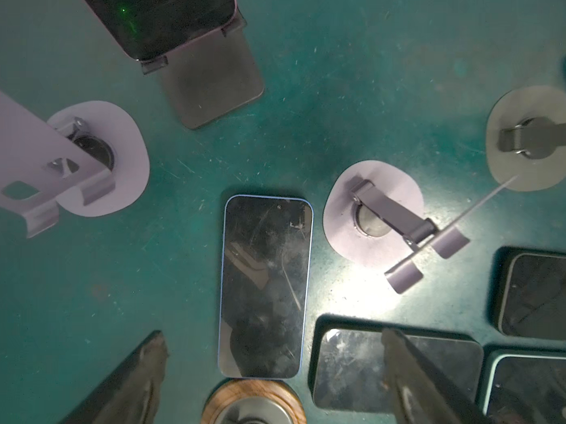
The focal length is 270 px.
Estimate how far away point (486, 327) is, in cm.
25.1
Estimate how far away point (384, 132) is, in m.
0.230
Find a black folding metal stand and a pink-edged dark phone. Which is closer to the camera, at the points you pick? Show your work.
Black folding metal stand: at (214, 83), depth: about 21.4 cm
Pink-edged dark phone: at (150, 6), depth: about 13.2 cm
Comparison: 13.2 < 21.4
Closer: pink-edged dark phone
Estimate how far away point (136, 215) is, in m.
0.224
